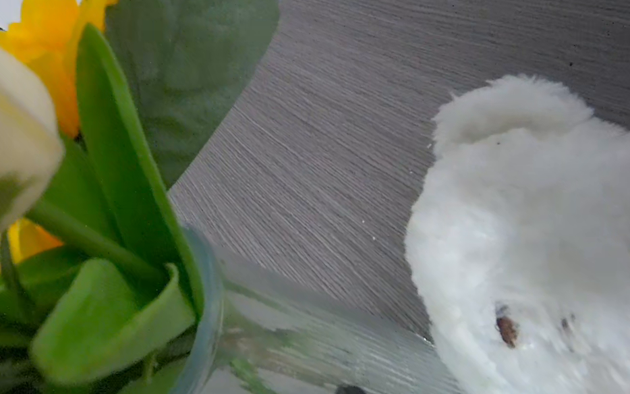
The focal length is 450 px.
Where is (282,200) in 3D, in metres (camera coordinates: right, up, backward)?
(-0.031, -0.002, -0.398)

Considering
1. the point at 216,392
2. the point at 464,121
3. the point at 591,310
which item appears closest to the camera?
the point at 216,392

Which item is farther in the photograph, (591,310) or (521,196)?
(521,196)

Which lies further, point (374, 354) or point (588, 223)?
point (374, 354)

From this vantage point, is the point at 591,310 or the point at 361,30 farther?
the point at 361,30

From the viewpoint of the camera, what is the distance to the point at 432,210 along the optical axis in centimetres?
22.5

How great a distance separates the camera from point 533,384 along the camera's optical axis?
18.2cm

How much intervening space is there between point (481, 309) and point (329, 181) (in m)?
0.201

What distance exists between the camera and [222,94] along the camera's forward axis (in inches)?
5.35

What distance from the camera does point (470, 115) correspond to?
0.235 metres

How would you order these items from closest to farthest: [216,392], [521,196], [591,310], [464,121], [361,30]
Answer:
[216,392], [591,310], [521,196], [464,121], [361,30]

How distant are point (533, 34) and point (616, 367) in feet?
0.744

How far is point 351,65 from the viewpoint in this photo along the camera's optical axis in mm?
414

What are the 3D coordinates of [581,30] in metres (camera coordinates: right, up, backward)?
(0.159, 0.099, -0.323)

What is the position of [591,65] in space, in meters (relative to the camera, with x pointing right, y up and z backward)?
(0.158, 0.076, -0.312)

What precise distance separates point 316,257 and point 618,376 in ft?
0.675

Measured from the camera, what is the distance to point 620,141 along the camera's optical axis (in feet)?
0.675

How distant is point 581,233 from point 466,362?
82 millimetres

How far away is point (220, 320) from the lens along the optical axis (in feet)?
0.439

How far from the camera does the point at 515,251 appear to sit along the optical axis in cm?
18.9

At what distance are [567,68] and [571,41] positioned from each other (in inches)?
0.74

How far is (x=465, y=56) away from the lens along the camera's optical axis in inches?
14.13

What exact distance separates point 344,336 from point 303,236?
18.0cm
